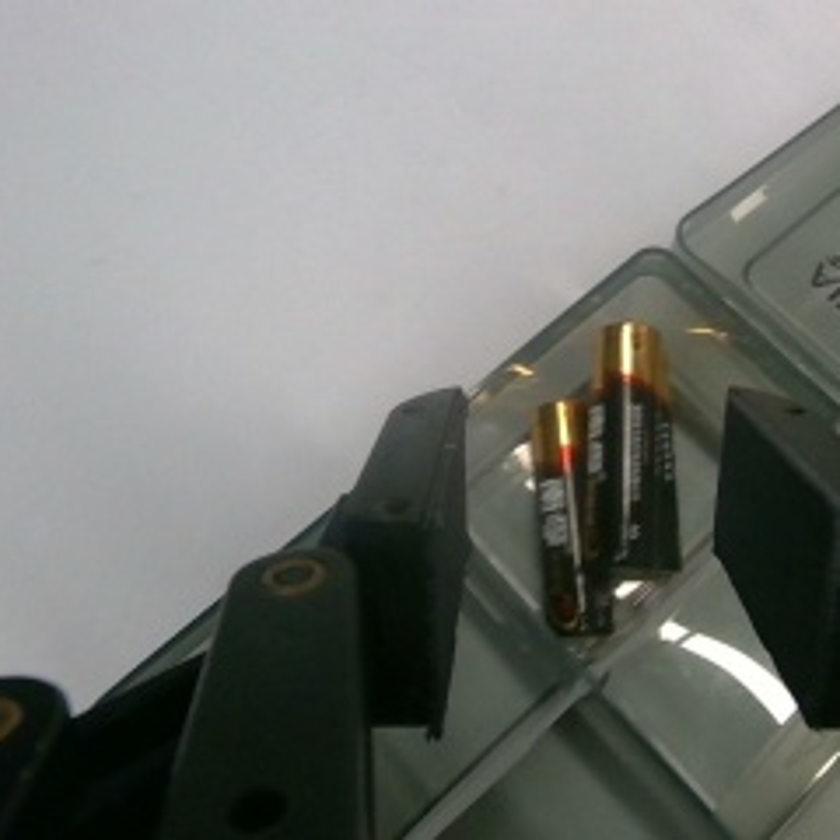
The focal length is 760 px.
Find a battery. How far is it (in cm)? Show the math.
Location: (631, 428)
Opposite edges: (619, 323), (636, 578)
Span in pixels = sqrt((636 - 619)^2 + (578 - 323)^2) = 256 px
True span ≈ 5.3 cm
Depth = focal length * true span / span in pixels = 760 * 5.3 / 256 = 15.7 cm
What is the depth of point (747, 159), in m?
0.20
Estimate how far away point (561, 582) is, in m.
0.15
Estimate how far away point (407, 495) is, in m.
0.08
